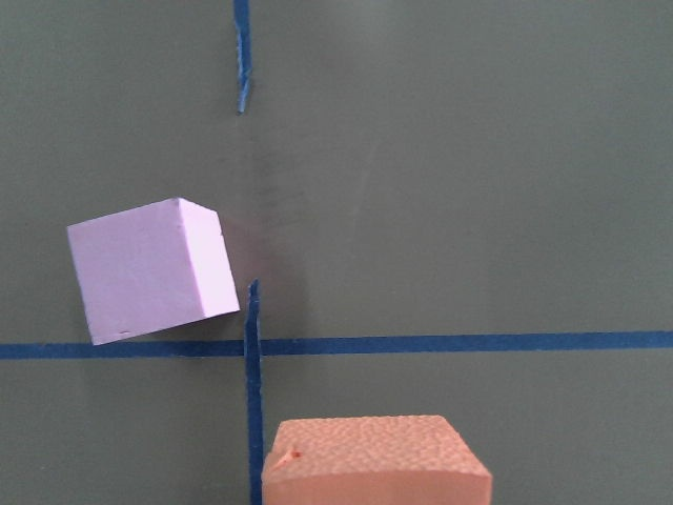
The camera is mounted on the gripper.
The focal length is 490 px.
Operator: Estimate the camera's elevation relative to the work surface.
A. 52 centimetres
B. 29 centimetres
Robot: B. 29 centimetres
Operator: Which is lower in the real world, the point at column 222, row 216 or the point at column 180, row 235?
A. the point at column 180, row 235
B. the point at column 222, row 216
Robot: B. the point at column 222, row 216
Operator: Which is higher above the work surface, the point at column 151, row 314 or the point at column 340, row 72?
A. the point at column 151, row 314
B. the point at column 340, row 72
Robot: A. the point at column 151, row 314
